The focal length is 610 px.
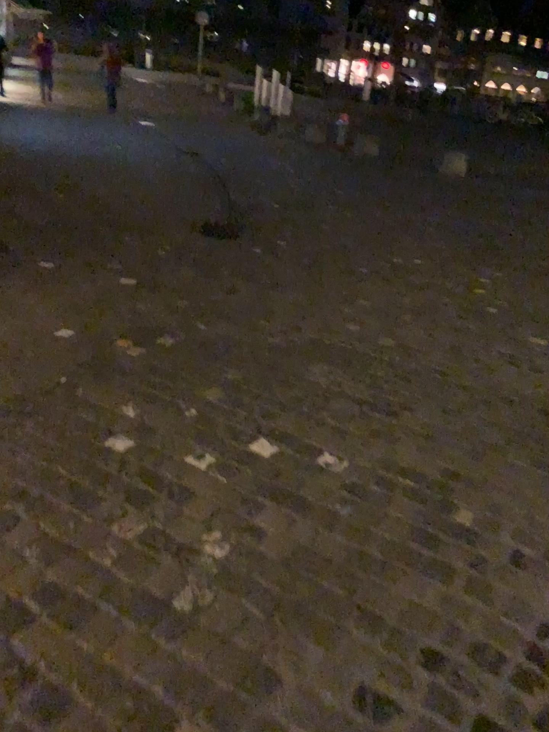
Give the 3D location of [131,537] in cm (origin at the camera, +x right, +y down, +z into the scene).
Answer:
(-42, 53, 179)

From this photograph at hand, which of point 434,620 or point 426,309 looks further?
point 426,309

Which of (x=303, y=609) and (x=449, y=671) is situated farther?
(x=303, y=609)

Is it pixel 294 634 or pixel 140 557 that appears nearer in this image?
pixel 294 634

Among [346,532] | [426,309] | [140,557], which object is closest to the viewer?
[140,557]

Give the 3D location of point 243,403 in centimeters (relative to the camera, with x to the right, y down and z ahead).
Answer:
(-13, 20, 264)

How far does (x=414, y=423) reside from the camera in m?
2.67

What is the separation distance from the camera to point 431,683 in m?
1.44

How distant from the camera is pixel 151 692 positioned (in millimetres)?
1327

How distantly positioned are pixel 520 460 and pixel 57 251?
3604mm

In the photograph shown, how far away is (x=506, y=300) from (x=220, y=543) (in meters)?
3.55

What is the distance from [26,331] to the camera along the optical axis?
3.16m

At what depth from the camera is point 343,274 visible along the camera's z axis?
4.87 meters

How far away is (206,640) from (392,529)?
0.75 metres

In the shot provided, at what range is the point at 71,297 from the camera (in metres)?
3.72

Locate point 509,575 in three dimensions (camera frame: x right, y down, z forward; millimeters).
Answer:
(712, 655, 1832)

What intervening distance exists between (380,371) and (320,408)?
0.60 m

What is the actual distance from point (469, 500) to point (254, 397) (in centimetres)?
101

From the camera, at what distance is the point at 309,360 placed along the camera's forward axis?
318 centimetres

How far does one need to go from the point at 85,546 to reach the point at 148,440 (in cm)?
60

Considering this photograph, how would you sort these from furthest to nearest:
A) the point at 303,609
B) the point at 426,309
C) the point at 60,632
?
1. the point at 426,309
2. the point at 303,609
3. the point at 60,632

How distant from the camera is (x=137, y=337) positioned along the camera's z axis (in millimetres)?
3229

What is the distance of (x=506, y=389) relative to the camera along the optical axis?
10.2 ft
